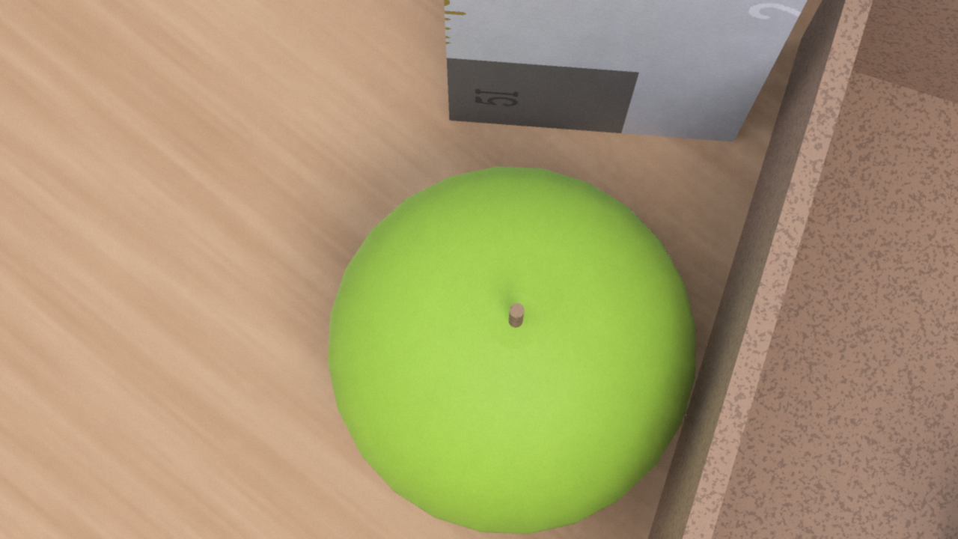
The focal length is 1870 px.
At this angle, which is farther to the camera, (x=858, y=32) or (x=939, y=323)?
(x=939, y=323)

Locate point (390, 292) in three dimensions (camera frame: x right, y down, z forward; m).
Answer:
(-0.016, 0.004, 0.330)

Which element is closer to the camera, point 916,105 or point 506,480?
point 506,480

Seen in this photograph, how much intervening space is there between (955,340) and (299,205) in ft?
0.46

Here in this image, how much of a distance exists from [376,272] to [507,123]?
71 mm

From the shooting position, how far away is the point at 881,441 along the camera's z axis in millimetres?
380

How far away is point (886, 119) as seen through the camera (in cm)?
39.3

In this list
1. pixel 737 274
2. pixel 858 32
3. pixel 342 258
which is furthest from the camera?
pixel 342 258

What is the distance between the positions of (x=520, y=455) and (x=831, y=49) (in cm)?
8.8

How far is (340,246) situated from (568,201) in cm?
7.1

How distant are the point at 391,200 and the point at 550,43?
6.7cm

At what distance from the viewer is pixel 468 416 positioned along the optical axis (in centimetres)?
32.3

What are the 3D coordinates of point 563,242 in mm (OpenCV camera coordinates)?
(15, -5, 329)

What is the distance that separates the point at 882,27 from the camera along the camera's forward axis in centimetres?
36.7

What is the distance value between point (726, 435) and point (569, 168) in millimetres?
101

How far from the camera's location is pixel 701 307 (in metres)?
0.39

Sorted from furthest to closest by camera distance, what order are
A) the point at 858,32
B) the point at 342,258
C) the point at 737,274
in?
the point at 342,258, the point at 737,274, the point at 858,32

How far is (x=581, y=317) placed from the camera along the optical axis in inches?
12.77

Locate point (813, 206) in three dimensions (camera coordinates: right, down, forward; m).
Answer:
(0.070, -0.013, 0.390)

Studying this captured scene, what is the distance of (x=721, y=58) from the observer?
341 millimetres

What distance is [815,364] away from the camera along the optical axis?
383mm

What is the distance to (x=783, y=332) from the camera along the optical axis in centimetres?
38.4

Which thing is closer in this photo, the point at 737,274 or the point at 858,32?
the point at 858,32
